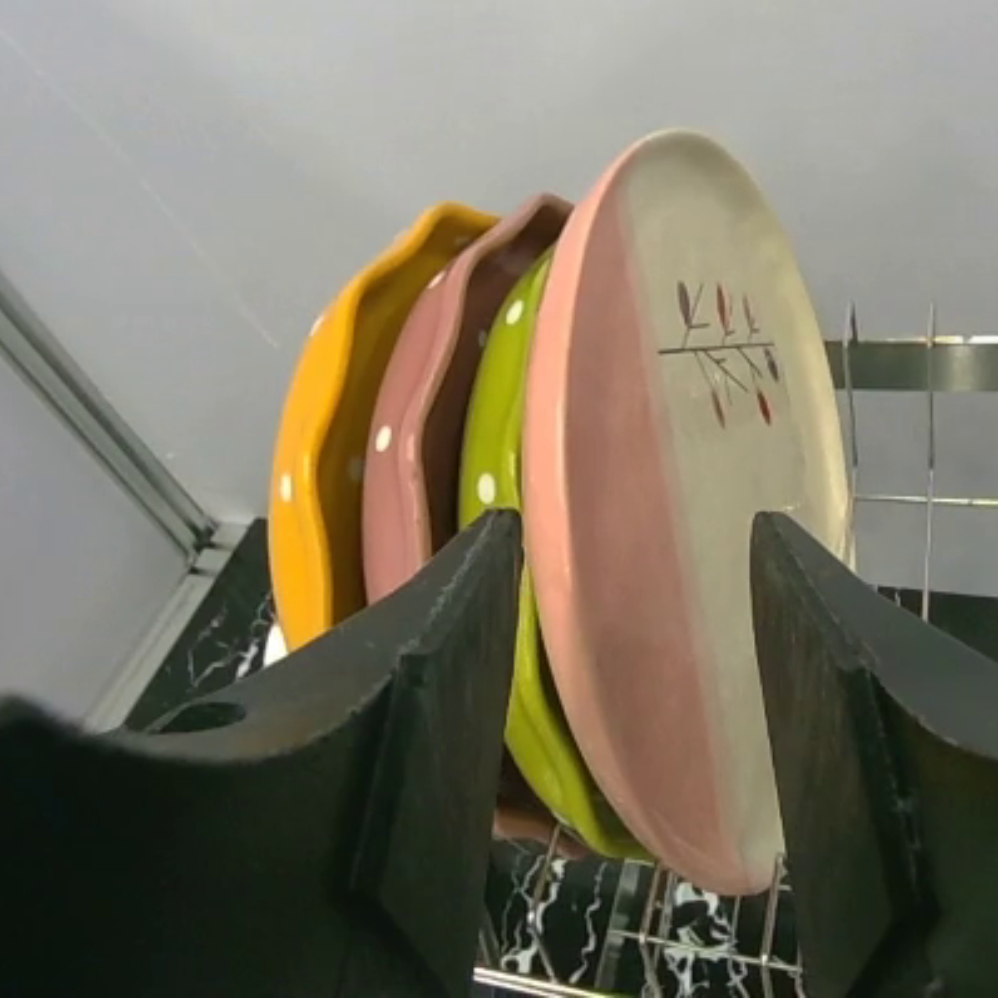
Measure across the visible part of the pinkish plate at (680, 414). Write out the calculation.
Actual size ~ 19.2 cm
Edges: (674, 131), (698, 883)
Apparent size = sqrt((698 - 674)**2 + (883 - 131)**2) = 752 px
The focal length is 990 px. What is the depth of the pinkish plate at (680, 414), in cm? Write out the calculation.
Distance = focal length * actual size / apparent size = 990 * 19.2 / 752 = 25.3 cm
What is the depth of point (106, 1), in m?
0.521
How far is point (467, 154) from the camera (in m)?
0.534
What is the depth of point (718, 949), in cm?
58.3
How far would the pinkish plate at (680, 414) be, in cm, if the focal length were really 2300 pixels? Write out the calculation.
Distance = focal length * actual size / apparent size = 2300 * 19.2 / 752 = 58.7 cm
